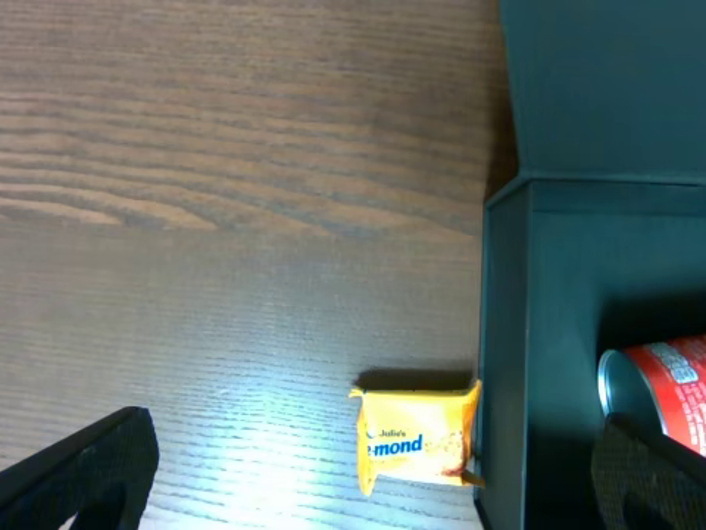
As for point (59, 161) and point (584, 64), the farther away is point (59, 161).
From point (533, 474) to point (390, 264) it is 15.1 centimetres.
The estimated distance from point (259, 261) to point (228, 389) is 8.1 centimetres.
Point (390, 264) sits 29.0 centimetres from the camera.
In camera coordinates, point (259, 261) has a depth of 29.5 centimetres.
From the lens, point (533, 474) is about 27.8 centimetres away.
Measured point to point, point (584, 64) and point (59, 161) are 31.0 centimetres apart.
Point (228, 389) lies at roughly 29.5 centimetres from the camera.
